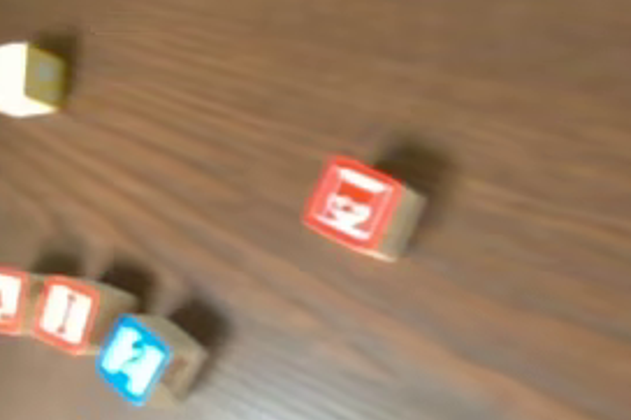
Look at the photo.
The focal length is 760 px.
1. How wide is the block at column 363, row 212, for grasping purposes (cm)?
3.1 cm.
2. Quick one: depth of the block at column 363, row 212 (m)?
0.285 m.
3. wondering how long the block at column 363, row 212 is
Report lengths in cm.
4.3 cm.
